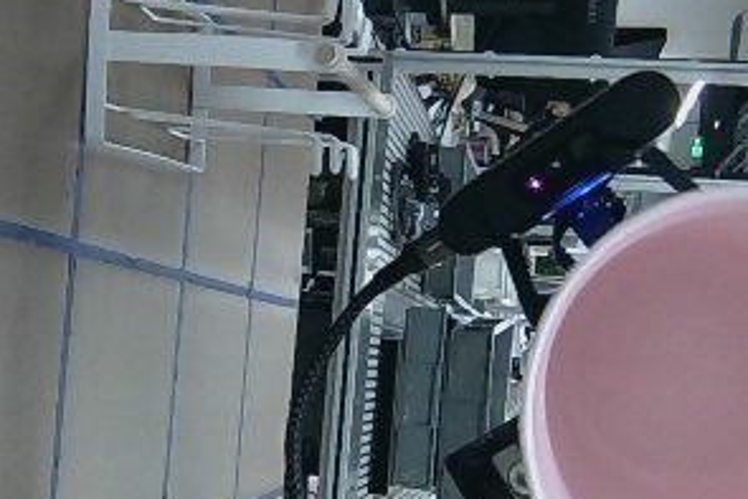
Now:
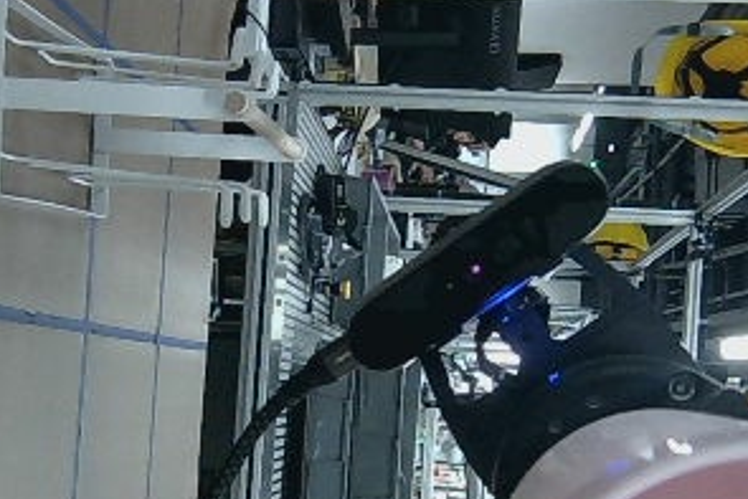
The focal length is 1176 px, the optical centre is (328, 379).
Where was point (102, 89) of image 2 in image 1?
[201, 42]
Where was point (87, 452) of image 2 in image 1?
[183, 396]
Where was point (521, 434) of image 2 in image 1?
moved
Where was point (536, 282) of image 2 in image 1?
moved
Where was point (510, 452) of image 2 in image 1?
moved
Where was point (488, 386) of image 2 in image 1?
moved
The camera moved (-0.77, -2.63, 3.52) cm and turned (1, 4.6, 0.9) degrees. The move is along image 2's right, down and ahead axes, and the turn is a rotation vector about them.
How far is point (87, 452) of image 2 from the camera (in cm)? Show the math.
In image 1: (183, 396)
Lens distortion: small
Corrected for the turn = (183, 396) rotated by (-1, -4.6, -0.9) degrees = (86, 420)
Disparity in y = 420 - 452 = -32 px
Pixels from centre = 420 - 379 = 41 px
Depth = (focal length · move down - pixels from centre · move ahead) / disparity = (1176 · (-2.63) - 41 · 3.52) / (-32) = (-3092.88 - 144.32) / (-32) = -3237.2 / (-32) = 101.2 cm
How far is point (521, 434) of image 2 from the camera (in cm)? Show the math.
In image 1: it moved, so can't triangulate
Estimated depth ≈ 30.9 cm
